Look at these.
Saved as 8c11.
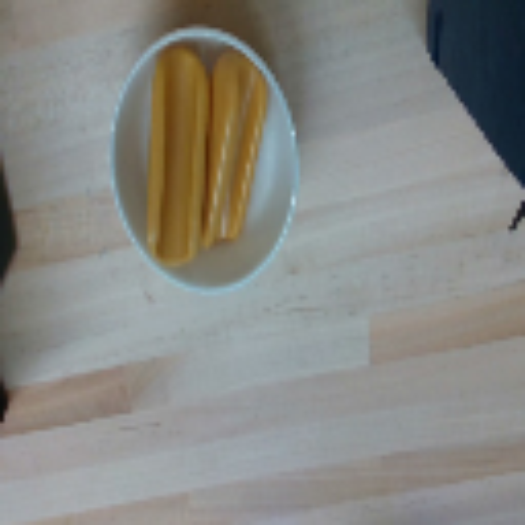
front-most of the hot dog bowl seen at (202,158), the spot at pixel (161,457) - the hot dog bowl seen at (202,158)
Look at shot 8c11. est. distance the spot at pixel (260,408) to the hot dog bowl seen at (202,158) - 174 millimeters
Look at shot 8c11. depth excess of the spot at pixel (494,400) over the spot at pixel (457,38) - 140 millimeters
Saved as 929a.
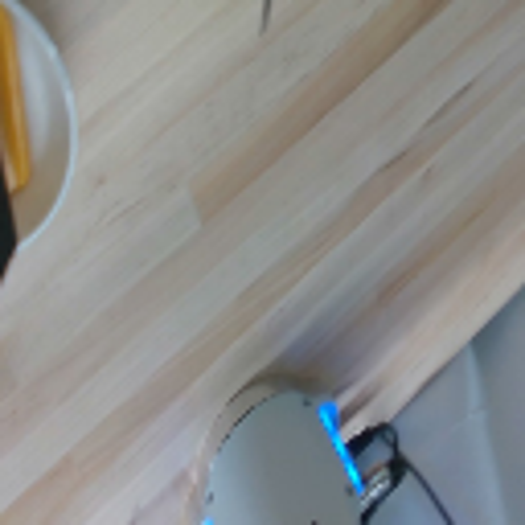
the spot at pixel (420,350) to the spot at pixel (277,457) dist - 254 millimeters
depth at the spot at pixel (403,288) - 583 millimeters
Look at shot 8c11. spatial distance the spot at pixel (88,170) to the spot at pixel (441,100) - 237 millimeters
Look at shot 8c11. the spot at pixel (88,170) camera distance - 349 millimeters
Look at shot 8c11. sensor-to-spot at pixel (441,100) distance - 329 millimeters
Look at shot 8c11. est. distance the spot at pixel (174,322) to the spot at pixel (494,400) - 264 millimeters
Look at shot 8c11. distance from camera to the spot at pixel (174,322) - 393 millimeters
